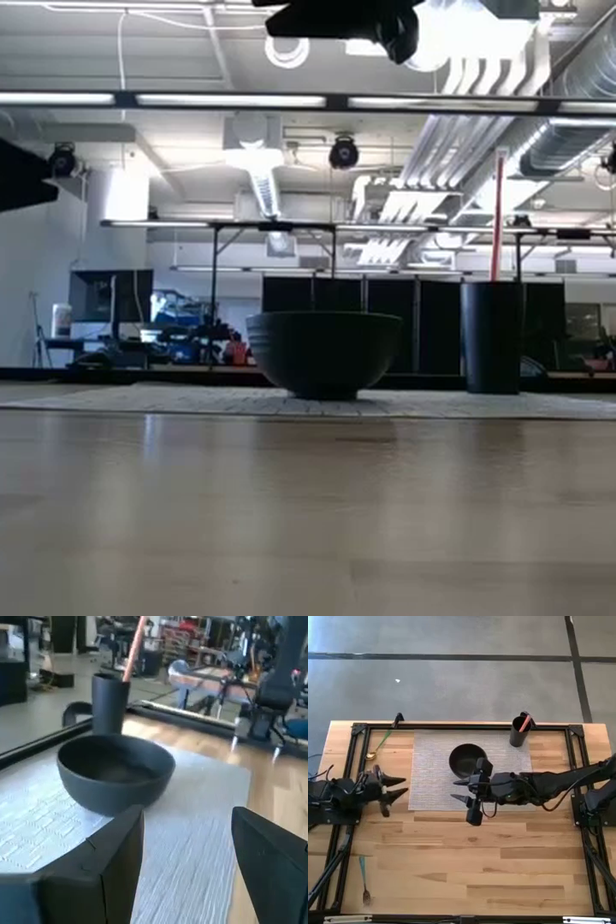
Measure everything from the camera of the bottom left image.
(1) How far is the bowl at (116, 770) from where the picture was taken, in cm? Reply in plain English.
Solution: It's 43.8cm away.
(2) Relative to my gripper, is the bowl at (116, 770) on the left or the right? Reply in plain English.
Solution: Left, judging by the image.
